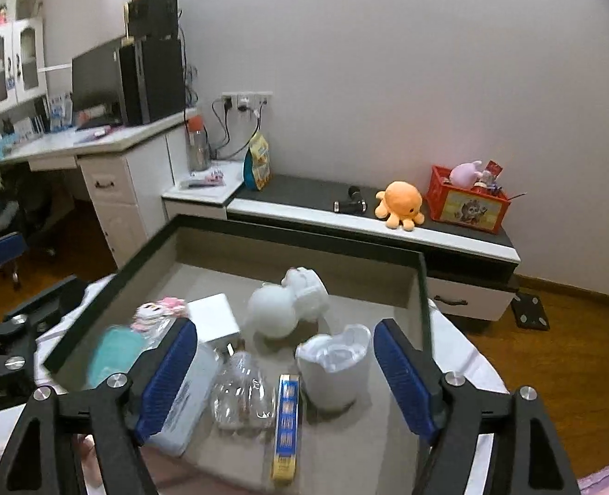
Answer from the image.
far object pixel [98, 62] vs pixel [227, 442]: pixel [98, 62]
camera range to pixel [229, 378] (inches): 7.6
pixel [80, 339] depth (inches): 7.0
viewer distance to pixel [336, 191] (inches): 46.9
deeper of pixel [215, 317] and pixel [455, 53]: pixel [455, 53]
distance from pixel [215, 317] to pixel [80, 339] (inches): 5.0
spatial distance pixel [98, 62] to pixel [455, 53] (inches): 66.0
